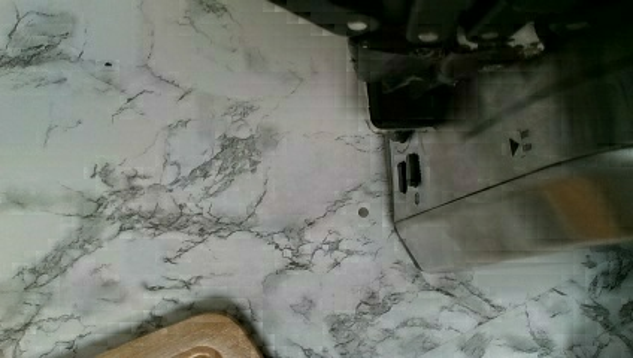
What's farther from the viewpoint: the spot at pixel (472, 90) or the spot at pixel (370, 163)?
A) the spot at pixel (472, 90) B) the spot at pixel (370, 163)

B) the spot at pixel (370, 163)

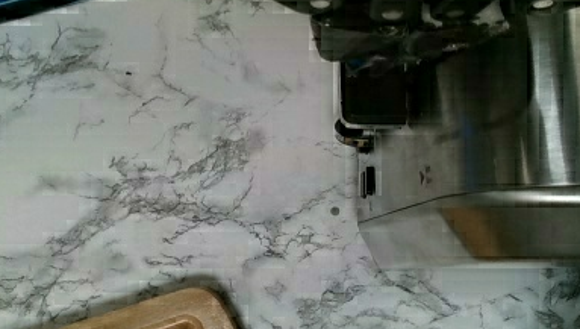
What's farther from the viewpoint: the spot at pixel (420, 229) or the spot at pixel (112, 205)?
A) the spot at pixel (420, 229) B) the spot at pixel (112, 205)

B) the spot at pixel (112, 205)

